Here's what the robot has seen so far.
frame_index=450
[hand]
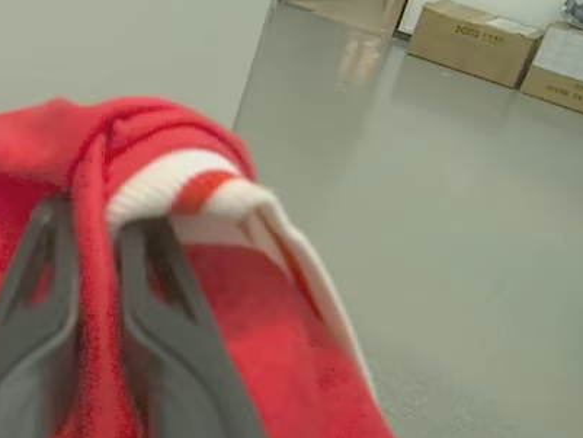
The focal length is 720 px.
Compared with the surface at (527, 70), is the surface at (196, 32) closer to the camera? yes
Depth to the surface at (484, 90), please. 3.86 meters
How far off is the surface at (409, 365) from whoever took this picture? 0.62 meters
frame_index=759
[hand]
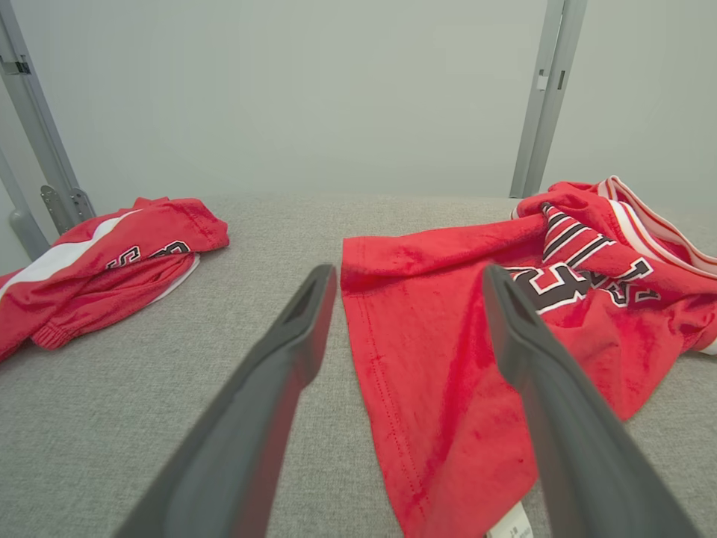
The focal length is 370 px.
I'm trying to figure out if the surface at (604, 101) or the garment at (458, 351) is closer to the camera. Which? the garment at (458, 351)
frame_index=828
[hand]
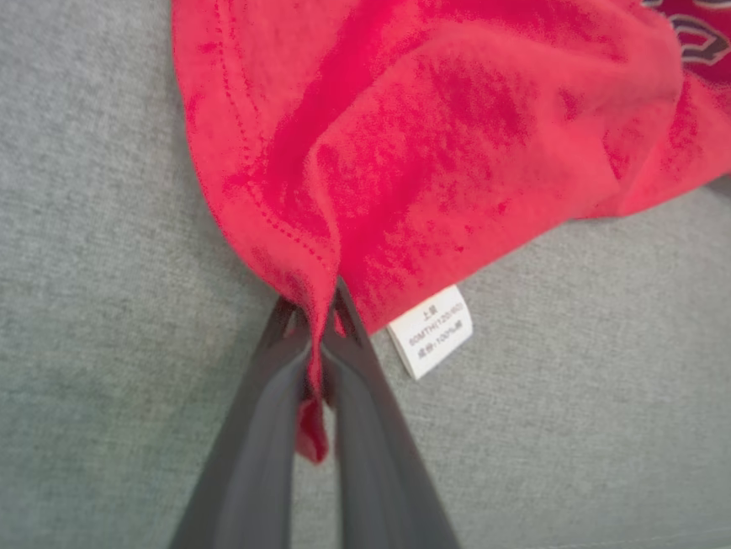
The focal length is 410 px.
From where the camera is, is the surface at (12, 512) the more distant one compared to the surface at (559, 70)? no
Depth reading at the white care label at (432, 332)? 0.13 meters
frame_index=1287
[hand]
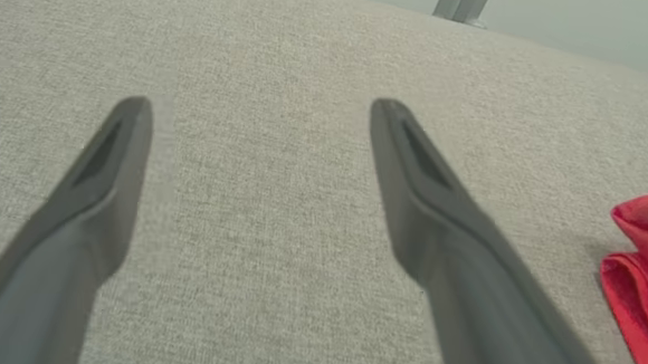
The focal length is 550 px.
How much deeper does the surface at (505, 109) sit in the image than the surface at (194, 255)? 0.15 meters
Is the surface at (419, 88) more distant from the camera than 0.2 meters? yes
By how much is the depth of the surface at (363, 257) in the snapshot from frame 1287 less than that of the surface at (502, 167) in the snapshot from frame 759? 0.52 meters
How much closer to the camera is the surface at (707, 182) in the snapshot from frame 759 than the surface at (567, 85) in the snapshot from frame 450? 3.05 meters
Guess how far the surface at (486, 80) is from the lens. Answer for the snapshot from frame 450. 4.02 meters
